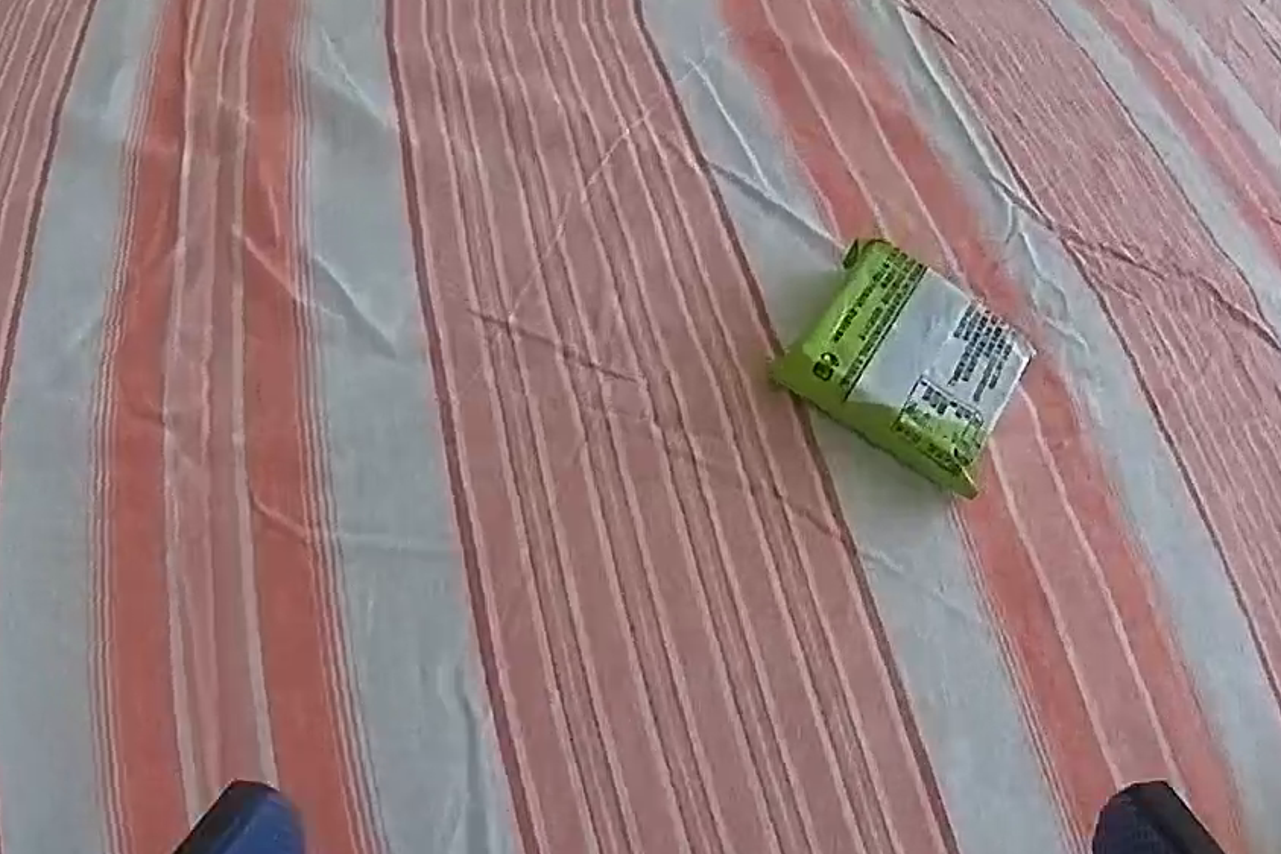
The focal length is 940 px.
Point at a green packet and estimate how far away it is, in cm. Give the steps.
Position in the image: (904, 356)
Endpoints: (826, 308), (998, 417)
Size in pixels = √((998 − 826)² + (417 − 308)²) = 204 px
Physical size ≈ 4.9 cm
Distance from the camera = focal length × physical size / size in pixels = 940 × 4.9 / 204 = 22.6 cm
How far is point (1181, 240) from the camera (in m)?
0.287
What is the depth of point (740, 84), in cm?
27.1
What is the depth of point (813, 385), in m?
0.213
